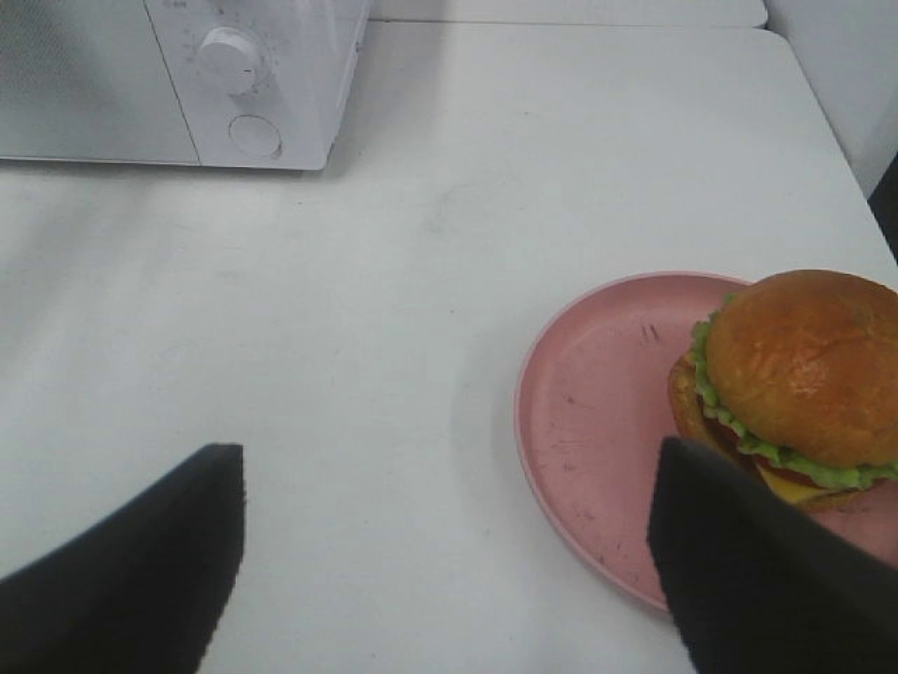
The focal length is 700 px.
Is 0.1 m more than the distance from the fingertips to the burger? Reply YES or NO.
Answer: NO
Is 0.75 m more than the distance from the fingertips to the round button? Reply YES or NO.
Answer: YES
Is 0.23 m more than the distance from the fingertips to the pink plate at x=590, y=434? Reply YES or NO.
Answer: NO
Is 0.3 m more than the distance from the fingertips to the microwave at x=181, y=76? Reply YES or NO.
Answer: NO
